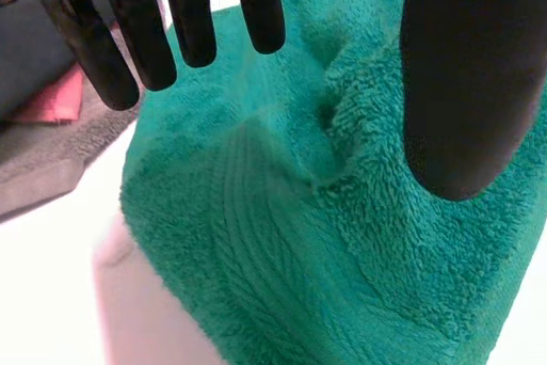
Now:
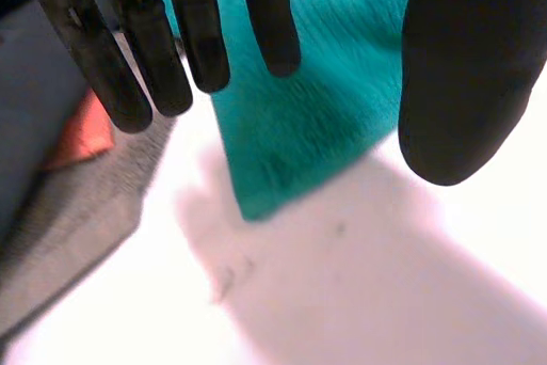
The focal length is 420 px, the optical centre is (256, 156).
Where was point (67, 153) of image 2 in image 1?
[35, 112]
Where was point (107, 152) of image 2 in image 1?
[70, 122]
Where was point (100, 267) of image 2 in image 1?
[27, 213]
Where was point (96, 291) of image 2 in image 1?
[15, 232]
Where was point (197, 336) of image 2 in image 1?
[85, 290]
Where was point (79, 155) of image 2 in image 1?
[44, 118]
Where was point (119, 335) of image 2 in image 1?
[21, 272]
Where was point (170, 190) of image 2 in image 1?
[109, 169]
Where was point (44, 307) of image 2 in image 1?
out of view
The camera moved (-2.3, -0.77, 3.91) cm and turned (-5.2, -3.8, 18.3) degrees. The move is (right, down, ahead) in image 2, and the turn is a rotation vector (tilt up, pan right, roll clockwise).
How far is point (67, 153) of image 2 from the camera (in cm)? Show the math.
In image 1: (35, 112)
Lens distortion: small
With the camera's turn undone = (35, 112) rotated by (5.2, 3.8, -18.3) degrees = (59, 142)
Shift in y = 142 − 153 = -11 px
Pixels from centre = 142 − 156 = -14 px
Depth = (focal length × move down − pixels from centre × move ahead) ÷ shift = (420 × (-0.77) − (-14) × 3.91) ÷ (-11) = (-323.4 − (-54.74)) ÷ (-11) = -268.66 ÷ (-11) = 24.4 cm
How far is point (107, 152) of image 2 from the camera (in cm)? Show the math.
In image 1: (70, 122)
Lens distortion: small
With the camera's turn undone = (70, 122) rotated by (5.2, 3.8, -18.3) degrees = (94, 140)
Shift in x = 94 − 107 = -13 px
Pixels from centre = 94 − 256 = -162 px
Depth = (focal length × move right − pixels from centre × move ahead) ÷ shift = (420 × (-2.3) − (-162) × 3.91) ÷ (-13) = (-966 − (-633.42)) ÷ (-13) = -332.58 ÷ (-13) = 25.6 cm
